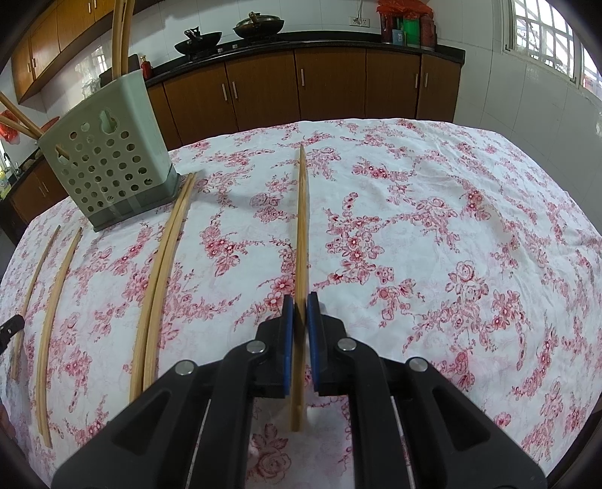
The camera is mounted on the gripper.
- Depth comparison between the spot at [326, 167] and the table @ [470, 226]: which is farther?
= spot at [326, 167]
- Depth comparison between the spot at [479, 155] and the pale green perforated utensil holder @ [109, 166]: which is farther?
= spot at [479, 155]
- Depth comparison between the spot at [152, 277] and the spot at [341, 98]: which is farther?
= spot at [341, 98]
